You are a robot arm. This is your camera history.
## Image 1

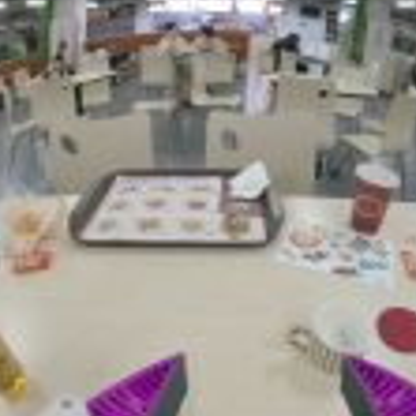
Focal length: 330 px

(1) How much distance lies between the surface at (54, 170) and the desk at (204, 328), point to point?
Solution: 79.8 cm
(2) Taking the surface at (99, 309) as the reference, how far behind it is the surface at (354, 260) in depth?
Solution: 8.3 cm
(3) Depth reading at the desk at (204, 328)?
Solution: 43.5 cm
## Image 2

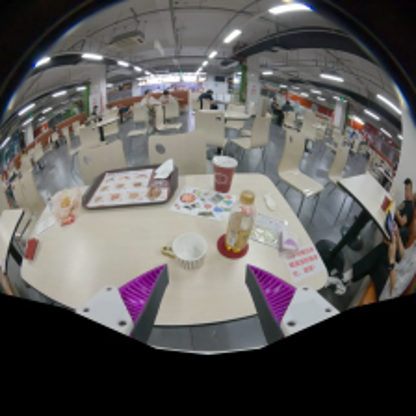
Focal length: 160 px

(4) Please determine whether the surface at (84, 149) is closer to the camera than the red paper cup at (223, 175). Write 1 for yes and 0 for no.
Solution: 0
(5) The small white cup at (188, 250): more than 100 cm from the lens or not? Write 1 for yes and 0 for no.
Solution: 0
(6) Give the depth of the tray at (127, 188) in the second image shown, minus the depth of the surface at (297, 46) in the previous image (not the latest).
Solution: -404.4 cm
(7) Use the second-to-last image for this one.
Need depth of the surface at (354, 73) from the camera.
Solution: 285.4 cm
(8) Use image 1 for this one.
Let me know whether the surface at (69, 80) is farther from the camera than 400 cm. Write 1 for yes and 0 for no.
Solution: 0
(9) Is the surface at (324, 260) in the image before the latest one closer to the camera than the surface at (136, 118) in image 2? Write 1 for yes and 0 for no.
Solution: 1
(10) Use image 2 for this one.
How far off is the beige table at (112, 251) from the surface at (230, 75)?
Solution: 812.1 cm
